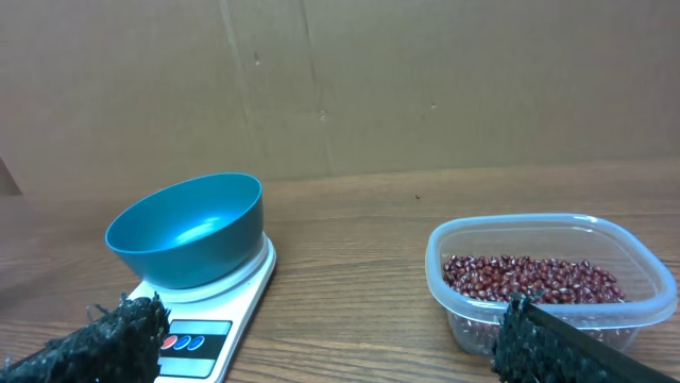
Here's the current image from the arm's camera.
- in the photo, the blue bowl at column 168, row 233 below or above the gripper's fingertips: above
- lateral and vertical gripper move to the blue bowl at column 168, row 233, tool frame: left by 8.4 in / down by 6.2 in
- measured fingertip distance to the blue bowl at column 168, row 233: 15.6 in
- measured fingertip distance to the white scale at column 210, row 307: 11.4 in
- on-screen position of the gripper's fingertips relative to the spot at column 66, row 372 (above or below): above
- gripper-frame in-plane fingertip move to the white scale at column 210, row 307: left by 5.0 in / down by 7.0 in
